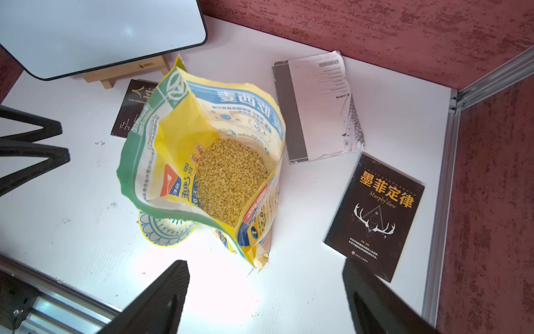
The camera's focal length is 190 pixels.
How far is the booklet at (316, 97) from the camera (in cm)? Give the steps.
True span ≈ 25.5 cm
Endpoints: (308, 56), (328, 157)
Span in pixels = sqrt((328 - 308)^2 + (157 - 56)^2) = 103 px
Depth = focal length * true span / span in pixels = 190 * 25.5 / 103 = 47.0 cm
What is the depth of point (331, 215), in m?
0.419
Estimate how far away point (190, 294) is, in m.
0.389
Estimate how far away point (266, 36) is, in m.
0.523
